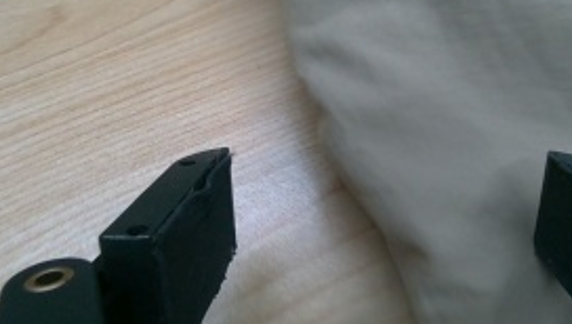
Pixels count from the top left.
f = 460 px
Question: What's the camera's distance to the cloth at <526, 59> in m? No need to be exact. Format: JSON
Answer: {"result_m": 0.12}

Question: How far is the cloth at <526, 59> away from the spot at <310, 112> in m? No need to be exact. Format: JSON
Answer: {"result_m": 0.06}

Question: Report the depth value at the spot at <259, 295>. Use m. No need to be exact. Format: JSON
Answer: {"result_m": 0.12}

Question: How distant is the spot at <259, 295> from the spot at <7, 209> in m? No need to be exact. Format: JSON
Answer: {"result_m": 0.07}

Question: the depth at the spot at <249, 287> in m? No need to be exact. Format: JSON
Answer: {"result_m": 0.12}

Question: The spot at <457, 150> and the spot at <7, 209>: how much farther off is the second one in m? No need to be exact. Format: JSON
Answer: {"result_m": 0.03}

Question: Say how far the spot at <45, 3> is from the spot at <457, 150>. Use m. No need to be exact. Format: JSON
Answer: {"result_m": 0.14}

